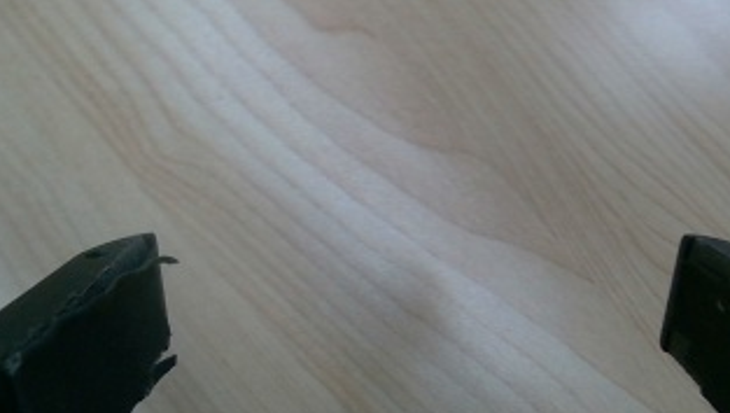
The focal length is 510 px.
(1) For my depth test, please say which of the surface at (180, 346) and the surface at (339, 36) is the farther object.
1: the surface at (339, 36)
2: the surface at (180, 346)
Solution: 1: the surface at (339, 36)
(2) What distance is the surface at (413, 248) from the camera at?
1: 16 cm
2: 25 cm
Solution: 1: 16 cm
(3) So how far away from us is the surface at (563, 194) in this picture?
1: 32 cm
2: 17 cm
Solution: 2: 17 cm
